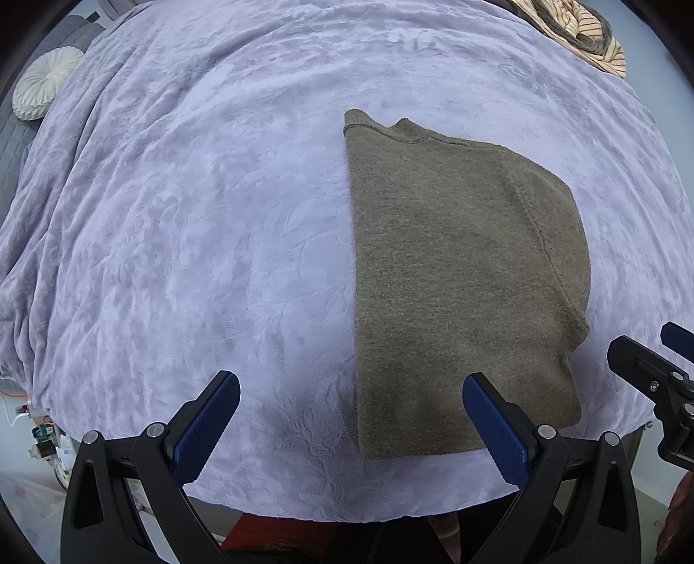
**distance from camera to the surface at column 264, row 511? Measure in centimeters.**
22.3 centimeters

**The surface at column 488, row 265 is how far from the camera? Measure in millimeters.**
222 millimeters

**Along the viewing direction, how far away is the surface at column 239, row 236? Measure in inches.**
10.7 inches

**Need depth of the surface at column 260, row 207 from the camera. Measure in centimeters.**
27.5 centimeters

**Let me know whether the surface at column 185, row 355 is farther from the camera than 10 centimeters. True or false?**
True

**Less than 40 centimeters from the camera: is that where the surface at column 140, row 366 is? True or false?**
True

